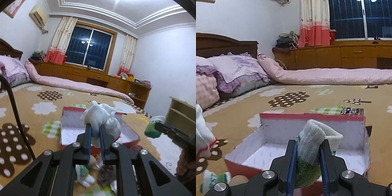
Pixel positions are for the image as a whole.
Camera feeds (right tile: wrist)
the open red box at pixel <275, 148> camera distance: 40.2 cm
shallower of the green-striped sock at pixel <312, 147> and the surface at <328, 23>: The green-striped sock at pixel <312, 147>
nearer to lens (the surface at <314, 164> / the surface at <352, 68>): The surface at <314, 164>
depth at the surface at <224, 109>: 85.7 cm
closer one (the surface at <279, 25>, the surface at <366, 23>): The surface at <366, 23>
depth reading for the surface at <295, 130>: 39.2 cm
